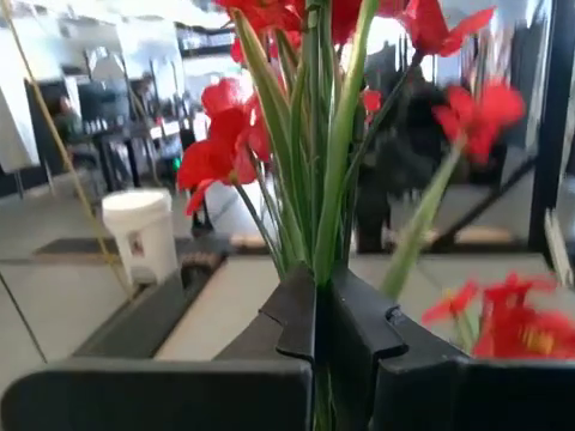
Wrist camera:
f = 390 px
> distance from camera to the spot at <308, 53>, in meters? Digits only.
0.111
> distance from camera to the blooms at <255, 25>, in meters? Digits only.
0.118
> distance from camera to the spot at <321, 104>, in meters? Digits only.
0.111
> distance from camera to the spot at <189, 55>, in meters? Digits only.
4.905
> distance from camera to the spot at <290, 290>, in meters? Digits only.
0.085
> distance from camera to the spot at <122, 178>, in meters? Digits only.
4.381
